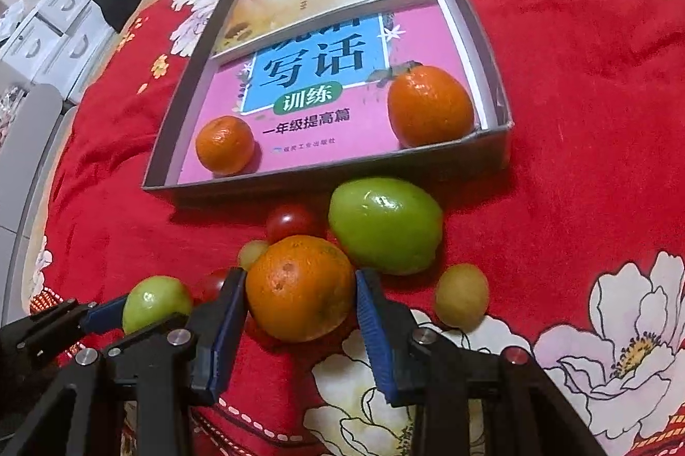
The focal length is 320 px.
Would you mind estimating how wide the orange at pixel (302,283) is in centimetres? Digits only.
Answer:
4.0
